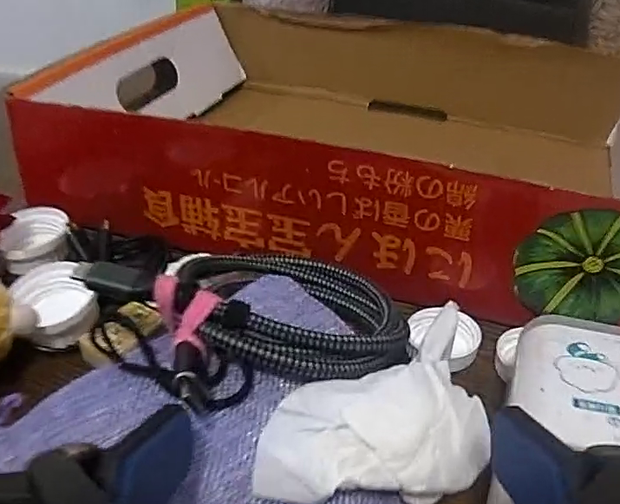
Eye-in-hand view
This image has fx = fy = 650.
does the crumpled white tissue at pixel (388, 436) sit further than 73 millimeters away from the lens
True or false?
Answer:
true
How much distance separates the camera from the white plastic container at pixel (604, 402) in mm?
Answer:
171 millimeters
From the camera's viewpoint, is the purple cloth pouch at pixel (240, 497) closer in than point (590, 246)? True or false?
Answer:
true
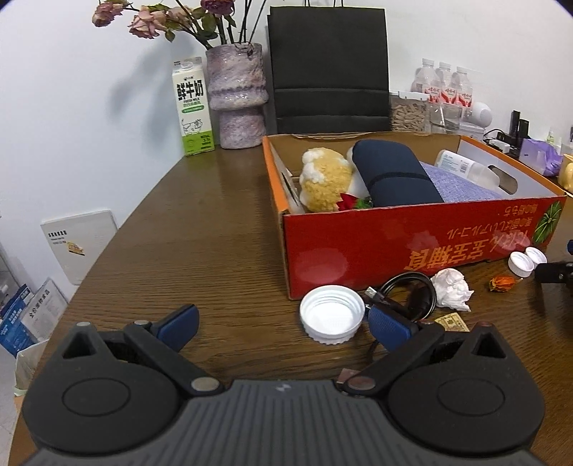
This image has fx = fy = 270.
does the plush toy at pixel (325, 179) sit further than 100 millimeters away from the lens
True or false?
Answer:
true
How much distance separates the camera from the crumpled tissue at pixel (452, 288) in mm?
Answer:
165 millimeters
From the camera's viewpoint, is the wooden table at pixel (201, 229) closer in than the large white cap at pixel (332, 314)? True or false?
Answer:
false
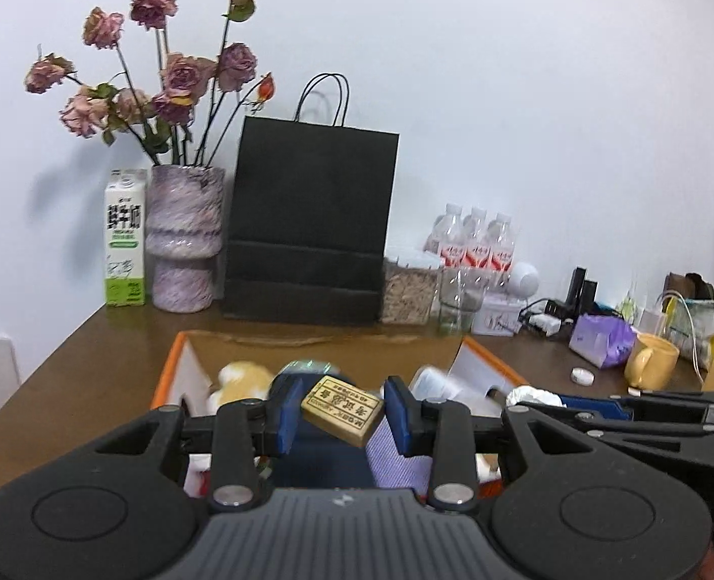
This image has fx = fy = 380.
does the yellow mug at pixel (651, 361) sit further than 900 millimeters away from the lens
True or false?
Answer:
false
How much distance separates the camera from the small tan block at pixel (343, 410) in mm?
Answer:
143 millimeters
From the camera's viewpoint, is the brown bench at pixel (96, 358) closer in than the black paper bag at pixel (310, 222)? True or false?
Answer:
true
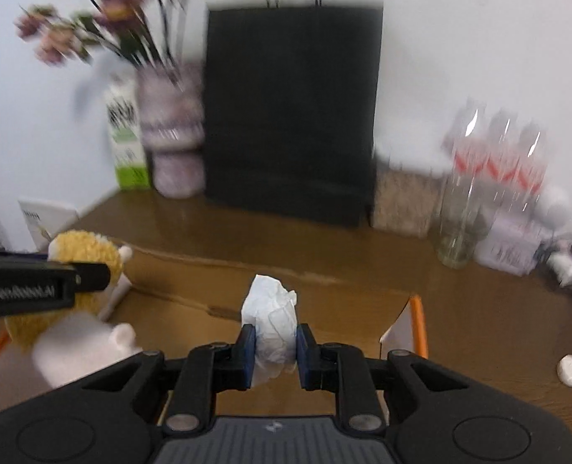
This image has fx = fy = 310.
does the crumpled white tissue at pixel (272, 317) sit further than 61 millimeters away from the lens
True or false?
Answer:
true
How much distance separates the camera from the box at pixel (317, 302) in mm?
Answer:
264 millimeters
From the camera's viewpoint, is point (145, 73) closer in than point (286, 20)? True or false?
Answer:
false
